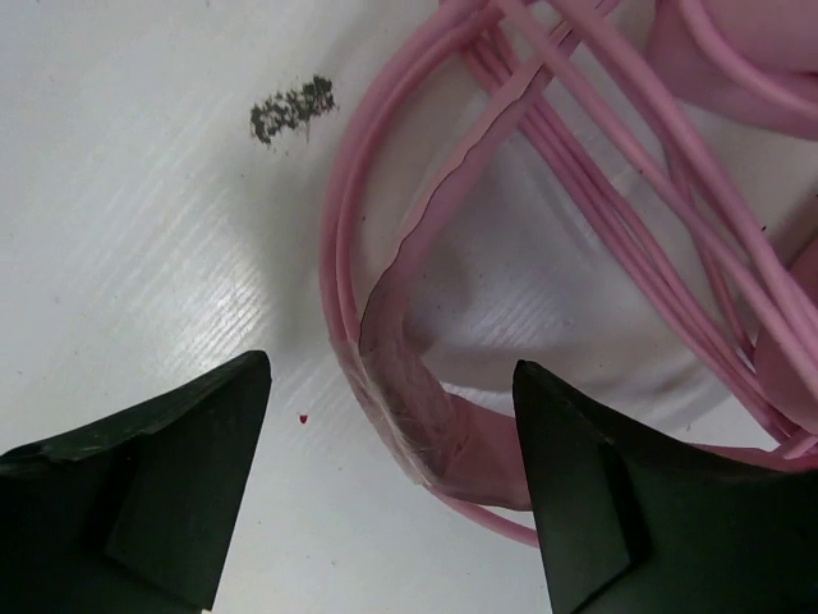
| forward distance from the jaw tips along the approach axis to the ear cup seen at column 782, row 384 | 0.6 centimetres |
| sideways alignment to the pink headphones | right 1.9 centimetres |
